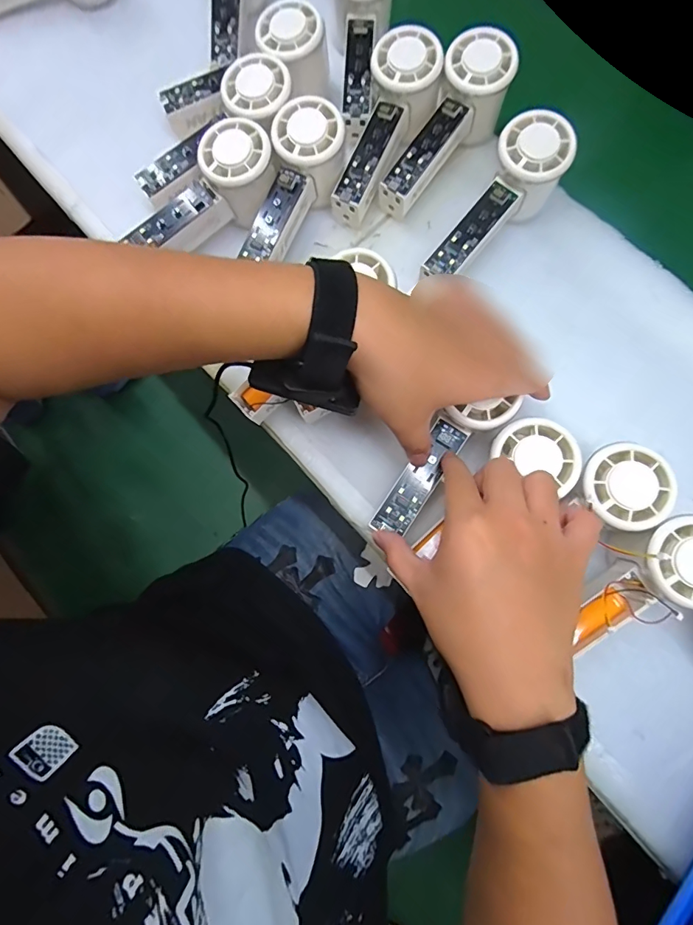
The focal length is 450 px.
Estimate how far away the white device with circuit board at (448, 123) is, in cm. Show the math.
Edges: (497, 29), (401, 220)
Actual span ~ 18.2 cm
Apparent span = sqrt((497 - 401)**2 + (220 - 29)**2) = 214 px
Depth = focal length * actual span / apparent span = 450 * 18.2 / 214 = 38.3 cm
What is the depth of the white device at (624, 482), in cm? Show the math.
Edges: (581, 488), (677, 488)
Actual span ~ 6.3 cm
Apparent span = 677 - 581 = 96 px
Depth = focal length * actual span / apparent span = 450 * 6.3 / 96 = 29.5 cm
